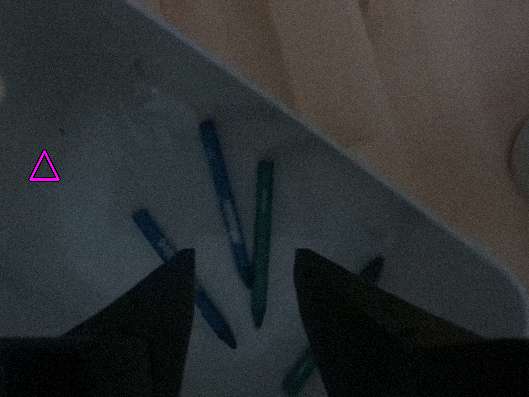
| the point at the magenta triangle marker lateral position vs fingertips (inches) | left: 3.8 |
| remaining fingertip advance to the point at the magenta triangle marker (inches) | 3.0 |
